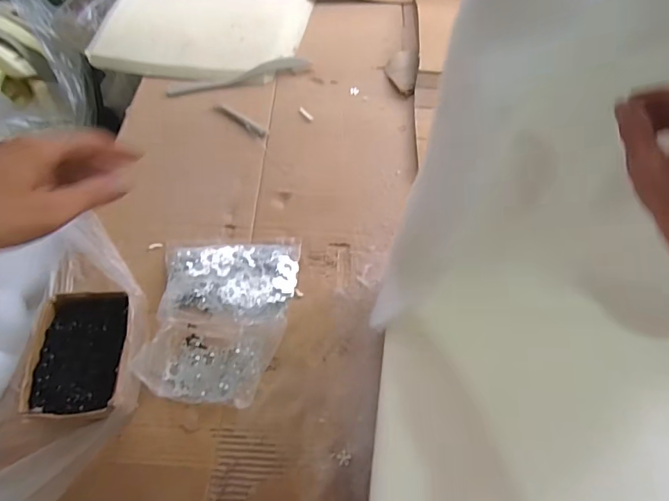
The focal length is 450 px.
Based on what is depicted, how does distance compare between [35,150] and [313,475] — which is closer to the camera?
[35,150]

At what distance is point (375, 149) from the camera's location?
31.89 inches

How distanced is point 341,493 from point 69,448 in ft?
1.10

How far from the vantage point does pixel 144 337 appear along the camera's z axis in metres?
0.63

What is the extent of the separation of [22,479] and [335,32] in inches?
36.60

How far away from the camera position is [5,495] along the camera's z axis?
583 millimetres

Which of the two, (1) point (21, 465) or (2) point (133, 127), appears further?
(2) point (133, 127)

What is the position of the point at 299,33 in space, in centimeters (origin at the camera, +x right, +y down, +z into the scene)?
(-7.9, -48.2, 94.7)

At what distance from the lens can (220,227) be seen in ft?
2.44

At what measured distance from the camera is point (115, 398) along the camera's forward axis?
1.881 feet

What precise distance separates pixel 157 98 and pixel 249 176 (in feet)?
0.89

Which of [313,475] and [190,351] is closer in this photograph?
[313,475]

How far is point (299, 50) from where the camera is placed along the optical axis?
3.042 feet

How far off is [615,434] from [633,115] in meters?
0.46

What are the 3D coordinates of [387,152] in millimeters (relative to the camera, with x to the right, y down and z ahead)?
(96, -182, 803)

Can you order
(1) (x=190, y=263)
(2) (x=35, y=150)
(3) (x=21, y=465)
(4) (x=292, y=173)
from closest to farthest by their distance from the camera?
1. (2) (x=35, y=150)
2. (3) (x=21, y=465)
3. (1) (x=190, y=263)
4. (4) (x=292, y=173)

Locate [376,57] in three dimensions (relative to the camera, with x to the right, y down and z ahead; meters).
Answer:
(0.090, -0.424, 0.938)

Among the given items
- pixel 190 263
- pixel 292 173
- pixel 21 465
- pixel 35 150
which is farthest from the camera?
pixel 292 173

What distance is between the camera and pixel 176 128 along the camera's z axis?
821 mm

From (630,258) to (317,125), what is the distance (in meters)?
0.55

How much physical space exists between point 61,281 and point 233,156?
334 millimetres

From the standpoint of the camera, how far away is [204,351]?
25.72 inches

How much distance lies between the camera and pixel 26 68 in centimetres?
103.7
